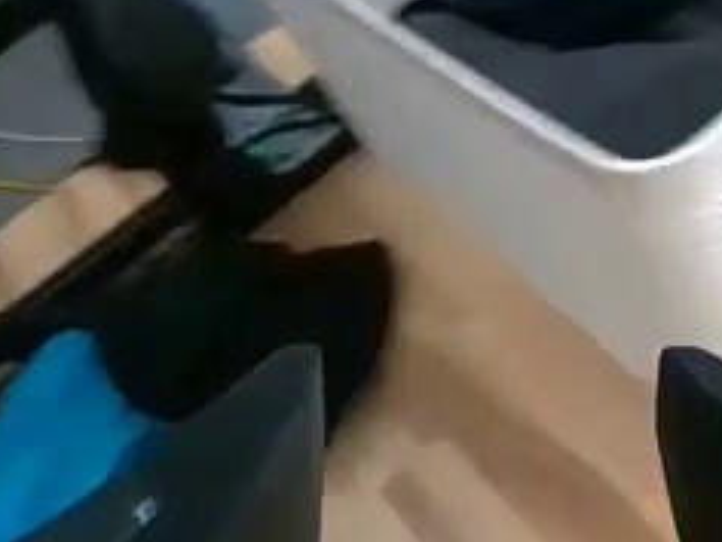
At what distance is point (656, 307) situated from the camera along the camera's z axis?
38.0 cm

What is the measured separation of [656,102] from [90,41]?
30.6 cm

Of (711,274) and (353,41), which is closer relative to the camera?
(711,274)

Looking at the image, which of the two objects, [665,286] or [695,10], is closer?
[665,286]

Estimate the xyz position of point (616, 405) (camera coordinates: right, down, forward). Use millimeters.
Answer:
(128, 67, 497)

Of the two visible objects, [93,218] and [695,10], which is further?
[93,218]

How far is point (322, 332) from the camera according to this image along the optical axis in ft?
1.836

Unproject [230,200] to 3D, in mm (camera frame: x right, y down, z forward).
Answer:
(-84, -47, 663)

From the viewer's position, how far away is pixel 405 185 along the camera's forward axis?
2.142ft

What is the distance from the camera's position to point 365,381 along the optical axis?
1.865 feet

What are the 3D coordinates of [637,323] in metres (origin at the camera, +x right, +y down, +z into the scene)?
(0.118, 0.022, 0.419)

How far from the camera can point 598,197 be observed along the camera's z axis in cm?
33.0

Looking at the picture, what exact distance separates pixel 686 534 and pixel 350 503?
1.439ft

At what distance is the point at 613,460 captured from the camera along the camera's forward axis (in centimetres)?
48.1

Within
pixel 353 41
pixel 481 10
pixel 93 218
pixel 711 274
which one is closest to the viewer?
pixel 711 274

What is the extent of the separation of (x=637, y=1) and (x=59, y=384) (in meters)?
0.394

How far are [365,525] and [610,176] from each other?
274 millimetres

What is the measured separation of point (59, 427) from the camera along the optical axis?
579mm

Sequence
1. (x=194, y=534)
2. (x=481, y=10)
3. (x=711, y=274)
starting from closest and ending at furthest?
(x=194, y=534)
(x=711, y=274)
(x=481, y=10)

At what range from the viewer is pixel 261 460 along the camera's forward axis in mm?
77

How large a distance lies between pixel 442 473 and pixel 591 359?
9.7cm

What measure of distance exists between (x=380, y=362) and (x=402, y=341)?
0.057ft

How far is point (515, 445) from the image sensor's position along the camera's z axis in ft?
1.662
